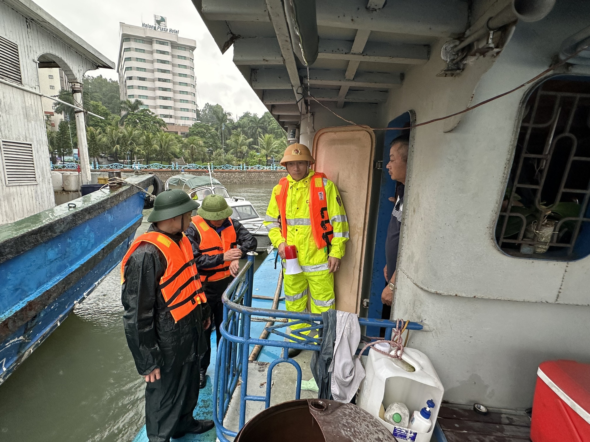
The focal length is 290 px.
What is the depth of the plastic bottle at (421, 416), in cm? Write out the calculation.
Opposite edges: (429, 399), (418, 431)
Physical size: about 19.0 cm
Size in the image = sqrt((429 - 418)^2 + (431 - 399)^2) = 34 px
Distance from the camera = focal length * physical size / size in the image = 290 * 19.0 / 34 = 162.1 cm
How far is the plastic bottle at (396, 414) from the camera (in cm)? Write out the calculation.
Opposite edges: (397, 401), (397, 426)
Physical size: about 13.9 cm
Size in the image = 426 - 401 = 25 px
Distance from the camera = focal length * physical size / size in the image = 290 * 13.9 / 25 = 161.2 cm
